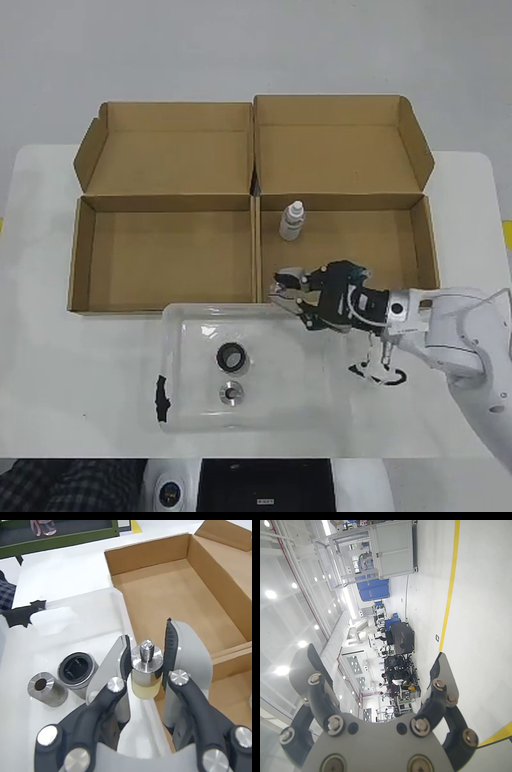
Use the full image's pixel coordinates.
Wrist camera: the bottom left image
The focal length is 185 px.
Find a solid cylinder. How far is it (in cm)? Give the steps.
Position in the image: (45, 689)
Edge pixels: (30, 679), (66, 698)
Size in the image = √((66 − 30)² + (698 − 679)²) = 41 px
Real size ≈ 5.9 cm
Depth = focal length × real size / size in the image = 185 × 5.9 / 41 = 26.6 cm
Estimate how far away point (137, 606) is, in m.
0.40
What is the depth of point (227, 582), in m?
0.35
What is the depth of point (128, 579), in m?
0.45
